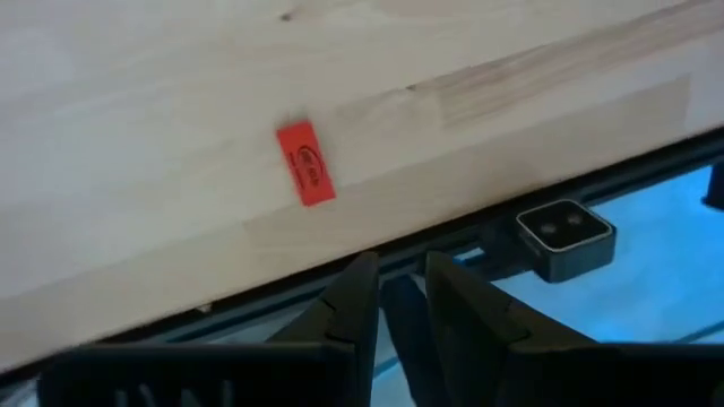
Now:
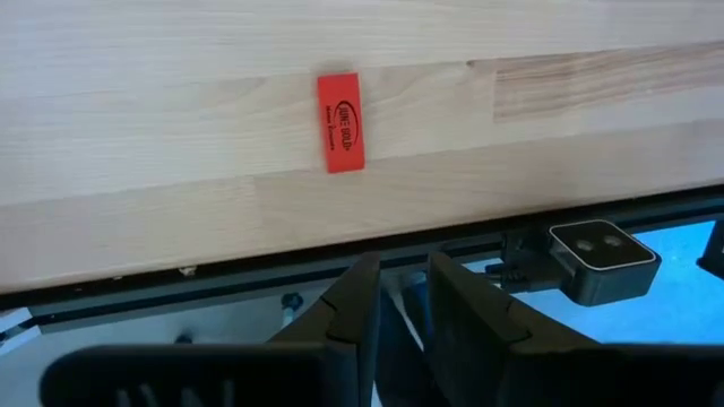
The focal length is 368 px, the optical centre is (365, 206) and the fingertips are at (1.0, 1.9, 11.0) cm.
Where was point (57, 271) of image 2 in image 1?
[95, 329]
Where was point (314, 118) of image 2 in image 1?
[282, 164]
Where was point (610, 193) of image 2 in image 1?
[575, 170]
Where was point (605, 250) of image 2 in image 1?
[566, 230]
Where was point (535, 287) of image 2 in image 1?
[511, 272]
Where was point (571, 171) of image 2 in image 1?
[532, 159]
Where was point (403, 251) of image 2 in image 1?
[390, 258]
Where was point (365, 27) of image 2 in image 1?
[310, 79]
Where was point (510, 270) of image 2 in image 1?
[487, 260]
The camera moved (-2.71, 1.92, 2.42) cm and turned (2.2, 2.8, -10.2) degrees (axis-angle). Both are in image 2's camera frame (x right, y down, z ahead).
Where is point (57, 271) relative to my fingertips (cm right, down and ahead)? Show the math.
In image 1: (95, 329)
Lens distortion: small
Corrected for the turn = (95, 329) rotated by (-2.2, -2.8, 10.2) degrees = (43, 296)
Shift in y = 296 - 271 = 25 px
Pixels from centre = 296 - 206 = 90 px
Depth = (focal length × move down - pixels from centre × move ahead) / shift = (368 × 1.92 - 90 × 2.42) / 25 = (706.56 - 217.8) / 25 = 488.76 / 25 = 19.6 cm
Right of the camera ≈ -16.7 cm
Down from the camera ≈ 3.5 cm
From the fingertips = (right, down, depth) - fingertips = (-16.7, 3.5, 19.6) - (1.0, 1.9, 11.0) = (-17.7, 1.6, 8.6) cm
Is that point where the fingertips would close? no
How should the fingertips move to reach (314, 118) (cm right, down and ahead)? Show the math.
In image 1: (282, 164)
Lens distortion: small
Corrected for the turn = (282, 164) rotated by (-2.2, -2.8, 10.2) degrees = (271, 162)
Shift in y = 162 - 118 = 44 px
Pixels from centre = 162 - 206 = -44 px
Depth = (focal length × move down - pixels from centre × move ahead) / shift = (368 × 1.92 - (-44) × 2.42) / 44 = (706.56 - (-106.48)) / 44 = 813.04 / 44 = 18.5 cm
Right of the camera = (x - centre x) × depth / focal length = (314 - 365) × 18.5 / 368 = -2.6 cm
Down from the camera = (y - centre y) × depth / focal length = (118 - 206) × 18.5 / 368 = -4.4 cm
From the fingertips = (right, down, depth) - fingertips = (-2.6, -4.4, 18.5) - (1.0, 1.9, 11.0) = (-3.6, -6.3, 7.5) cm
Is that point where the fingertips would close? no
